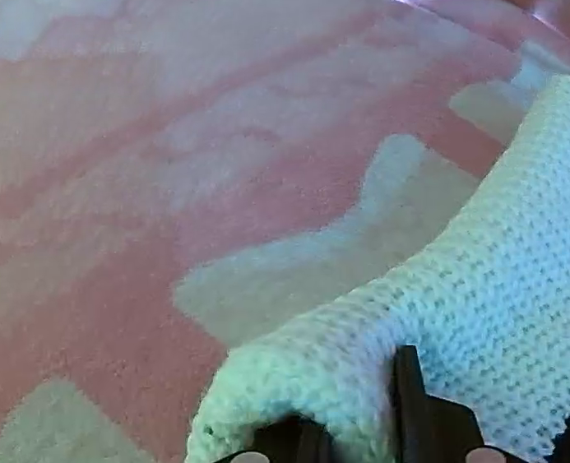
pixel (70, 315) depth from viewpoint = 113 millimetres
pixel (361, 256) farther than pixel (214, 391) by = 47 millimetres
pixel (123, 136) range from camera = 151 millimetres
pixel (87, 178) distance from lens = 138 millimetres
front-most of pixel (153, 32), pixel (382, 297) = pixel (382, 297)
distance between pixel (382, 297) and pixel (70, 315) = 74 millimetres
direct distance pixel (153, 32)–pixel (123, 136) = 59 millimetres
